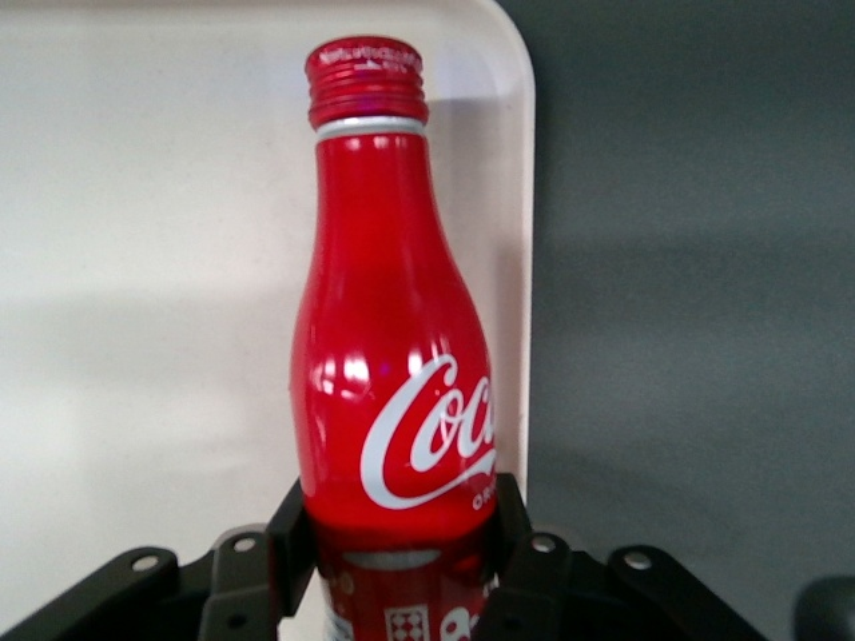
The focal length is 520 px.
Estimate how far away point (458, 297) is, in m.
0.118
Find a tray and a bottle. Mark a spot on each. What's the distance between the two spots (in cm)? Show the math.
Tray: pixel (158, 136), depth ≈ 16.3 cm
Bottle: pixel (390, 363), depth ≈ 10.8 cm
Gap across the image ≈ 10.4 cm
Depth gap = 16.3 − 10.8 = 5.5 cm
Straight-line distance = √(gap across the image² + depth gap²) = √(10.4² + 5.5²) = 11.8 cm
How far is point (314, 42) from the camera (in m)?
0.158
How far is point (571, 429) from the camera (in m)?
0.180
